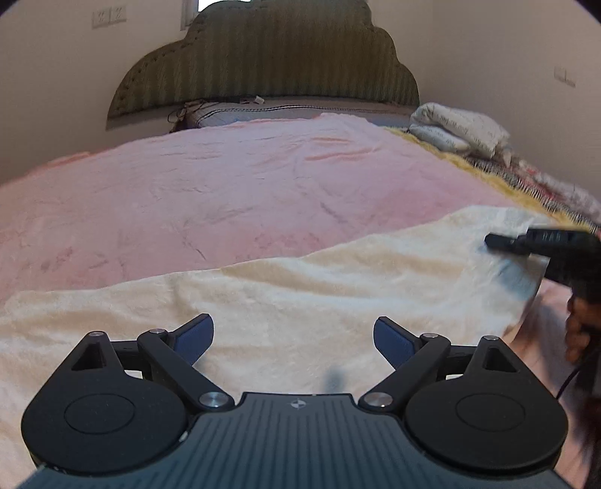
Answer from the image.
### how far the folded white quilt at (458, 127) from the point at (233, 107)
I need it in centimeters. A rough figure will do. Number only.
90

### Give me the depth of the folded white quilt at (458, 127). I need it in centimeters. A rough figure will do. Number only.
80

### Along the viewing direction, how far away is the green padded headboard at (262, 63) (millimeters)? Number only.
1188

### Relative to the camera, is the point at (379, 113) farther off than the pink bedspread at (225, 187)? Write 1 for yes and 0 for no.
1

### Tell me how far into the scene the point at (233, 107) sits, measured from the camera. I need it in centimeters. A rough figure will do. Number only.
106

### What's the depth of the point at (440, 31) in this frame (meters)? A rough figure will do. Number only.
1.31

